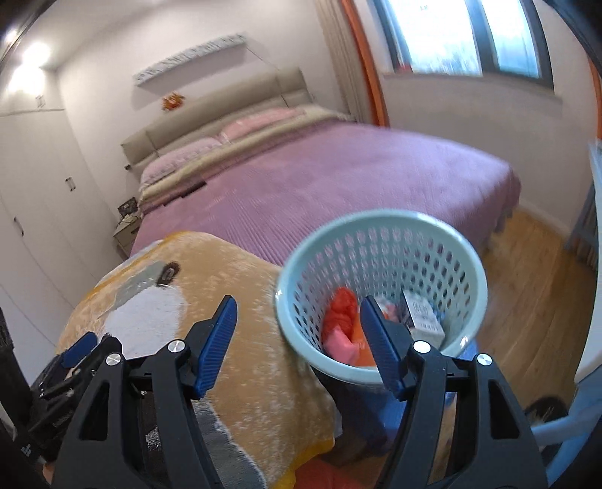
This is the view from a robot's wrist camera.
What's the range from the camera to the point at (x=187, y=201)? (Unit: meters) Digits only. 1.2
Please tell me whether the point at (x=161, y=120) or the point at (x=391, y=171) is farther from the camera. point at (x=161, y=120)
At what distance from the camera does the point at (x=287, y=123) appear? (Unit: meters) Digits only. 1.6
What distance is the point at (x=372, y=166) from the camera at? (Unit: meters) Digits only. 0.9
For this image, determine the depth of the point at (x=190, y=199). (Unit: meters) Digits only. 1.2
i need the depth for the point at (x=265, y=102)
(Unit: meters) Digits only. 1.9
